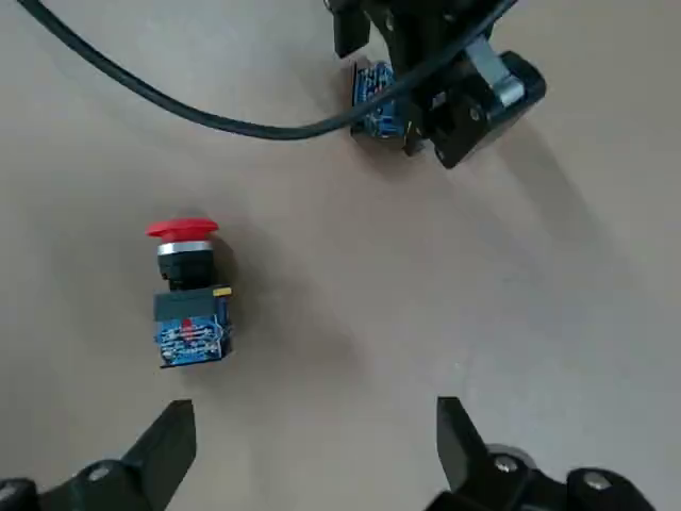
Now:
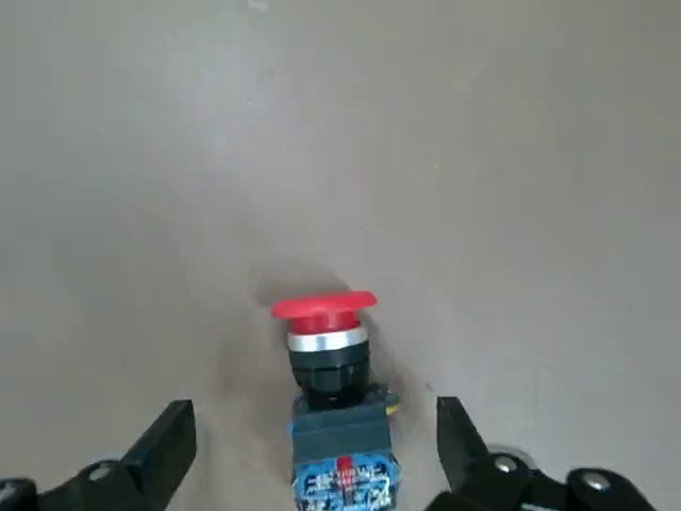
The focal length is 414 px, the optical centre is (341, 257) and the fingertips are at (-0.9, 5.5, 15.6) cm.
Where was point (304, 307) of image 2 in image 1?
[165, 227]
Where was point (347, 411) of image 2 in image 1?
[189, 291]
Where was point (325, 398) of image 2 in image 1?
[174, 282]
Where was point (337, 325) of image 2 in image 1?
[185, 238]
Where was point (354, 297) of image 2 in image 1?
[200, 222]
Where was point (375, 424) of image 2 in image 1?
[207, 299]
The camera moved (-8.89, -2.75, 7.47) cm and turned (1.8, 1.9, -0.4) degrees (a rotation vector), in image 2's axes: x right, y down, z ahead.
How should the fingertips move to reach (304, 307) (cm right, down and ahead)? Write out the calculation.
Match in image 1: (165, 227)
Lens distortion: small
Corrected for the turn = (165, 227) rotated by (-1.8, -1.9, 0.4) degrees = (149, 238)
Disparity in x = 149 − 304 = -155 px
Pixels from centre = 149 − 341 = -192 px
Depth = (focal length × move right − pixels from centre × move ahead) ÷ disparity = (414 × (-8.89) − (-192) × 7.47) ÷ (-155) = (-3680.46 − (-1434.24)) ÷ (-155) = -2246.22 ÷ (-155) = 14.5 cm
Right of the camera = (x − centre x) × depth ÷ focal length = (304 − 341) × 14.5 ÷ 414 = -1.3 cm
Down from the camera = (y − centre y) × depth ÷ focal length = (307 − 257) × 14.5 ÷ 414 = 1.8 cm
Offset = (right, down, depth) − fingertips = (-1.3, 1.8, 14.5) − (-0.9, 5.5, 15.6) = (-0.4, -3.7, -1.1) cm
Would closing now pinch that exact spot? no
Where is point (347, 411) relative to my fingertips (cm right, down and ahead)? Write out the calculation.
Match in image 1: (189, 291)
Lens distortion: small
Corrected for the turn = (189, 291) rotated by (-1.8, -1.9, 0.4) degrees = (172, 304)
Disparity in x = 172 − 347 = -175 px
Pixels from centre = 172 − 341 = -169 px
Depth = (focal length × move right − pixels from centre × move ahead) ÷ disparity = (414 × (-8.89) − (-169) × 7.47) ÷ (-175) = (-3680.46 − (-1262.43)) ÷ (-175) = -2418.03 ÷ (-175) = 13.8 cm
Right of the camera = (x − centre x) × depth ÷ focal length = (347 − 341) × 13.8 ÷ 414 = 0.2 cm
Down from the camera = (y − centre y) × depth ÷ focal length = (411 − 257) × 13.8 ÷ 414 = 5.1 cm
Offset = (right, down, depth) − fingertips = (0.2, 5.1, 13.8) − (-0.9, 5.5, 15.6) = (1.1, -0.4, -1.8) cm
Would closing now pinch that exact spot? yes
